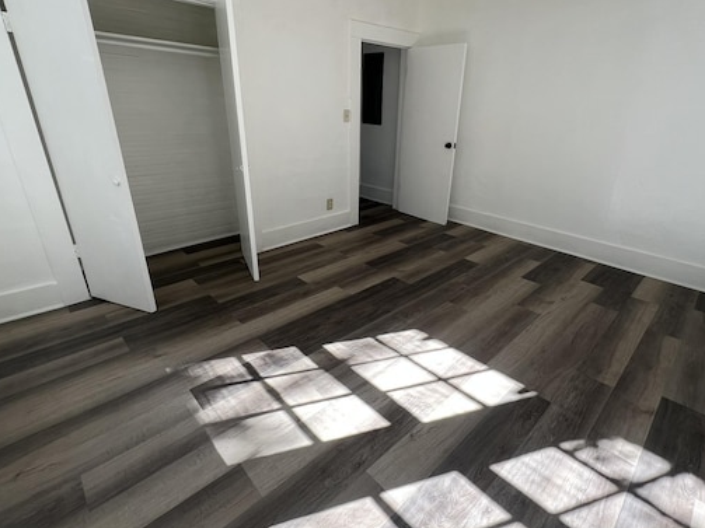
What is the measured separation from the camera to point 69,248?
2.63 meters

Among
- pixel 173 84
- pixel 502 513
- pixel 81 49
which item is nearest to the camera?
pixel 502 513

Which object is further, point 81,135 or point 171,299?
point 171,299

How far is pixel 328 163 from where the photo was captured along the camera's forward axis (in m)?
3.91

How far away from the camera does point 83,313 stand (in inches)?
105

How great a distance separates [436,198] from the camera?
441 centimetres

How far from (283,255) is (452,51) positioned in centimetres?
288

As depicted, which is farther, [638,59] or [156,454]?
[638,59]

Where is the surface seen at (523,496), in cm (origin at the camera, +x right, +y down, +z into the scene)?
(69, 93, 145)

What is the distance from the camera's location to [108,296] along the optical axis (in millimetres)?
2763

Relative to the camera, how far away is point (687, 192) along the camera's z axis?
2795 mm

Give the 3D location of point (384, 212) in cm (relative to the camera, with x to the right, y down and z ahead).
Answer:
(47, -74, 496)

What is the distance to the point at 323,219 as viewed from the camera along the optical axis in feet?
13.5

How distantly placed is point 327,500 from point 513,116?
12.5ft

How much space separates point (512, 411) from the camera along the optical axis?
6.04ft

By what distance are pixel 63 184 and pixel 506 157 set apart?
3.95m

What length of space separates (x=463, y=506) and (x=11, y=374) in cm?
240

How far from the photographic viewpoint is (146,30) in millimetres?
3154

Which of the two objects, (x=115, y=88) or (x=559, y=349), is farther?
(x=115, y=88)

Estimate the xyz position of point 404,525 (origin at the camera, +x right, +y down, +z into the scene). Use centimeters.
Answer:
(20, 96, 137)

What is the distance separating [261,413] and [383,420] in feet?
1.99

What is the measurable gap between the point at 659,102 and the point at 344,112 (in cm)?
287

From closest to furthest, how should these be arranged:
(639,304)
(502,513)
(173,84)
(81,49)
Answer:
(502,513), (81,49), (639,304), (173,84)
